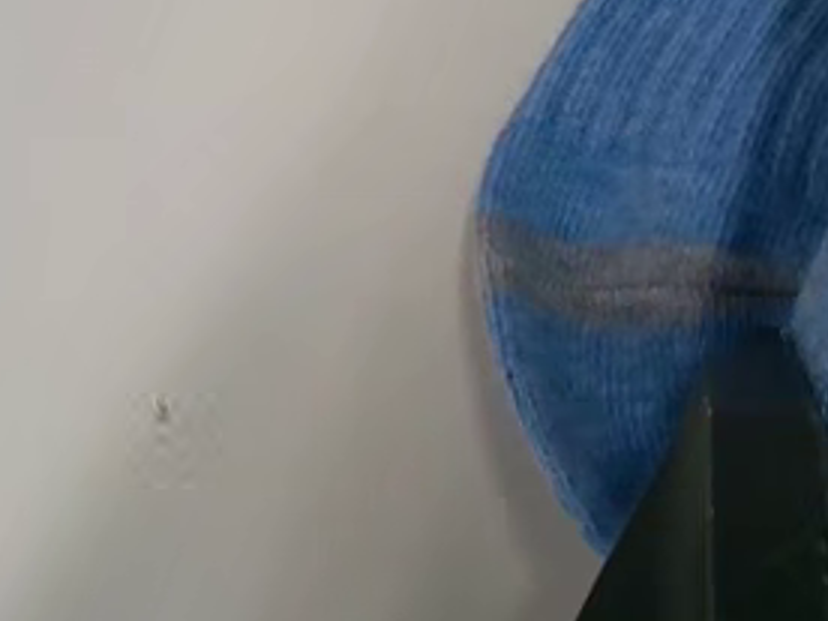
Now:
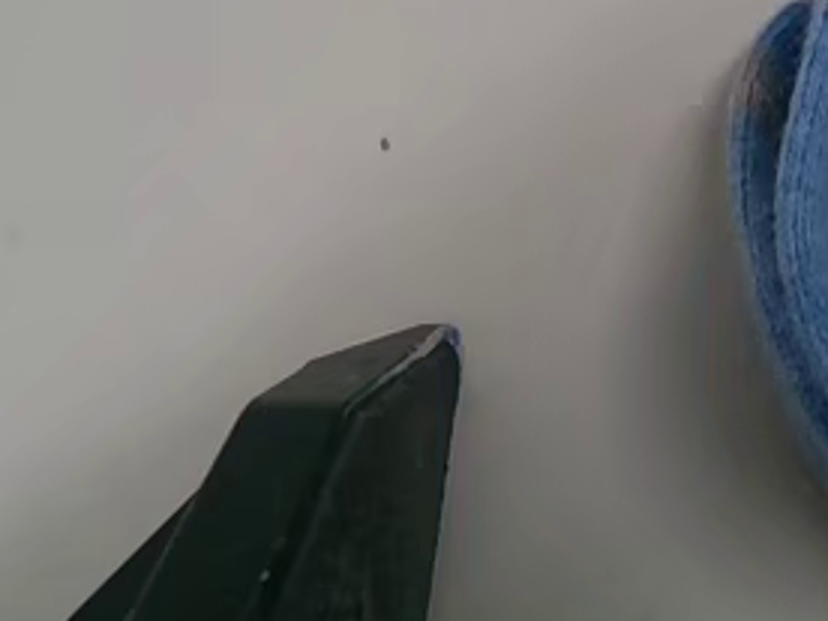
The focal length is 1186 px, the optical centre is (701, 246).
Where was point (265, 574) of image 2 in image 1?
on the gripper
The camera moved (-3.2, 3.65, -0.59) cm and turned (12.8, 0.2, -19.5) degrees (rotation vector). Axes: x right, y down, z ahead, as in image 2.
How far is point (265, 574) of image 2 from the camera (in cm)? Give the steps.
Match in image 1: it moves with the camera, so can't triangulate
Estimated depth: about 6.3 cm
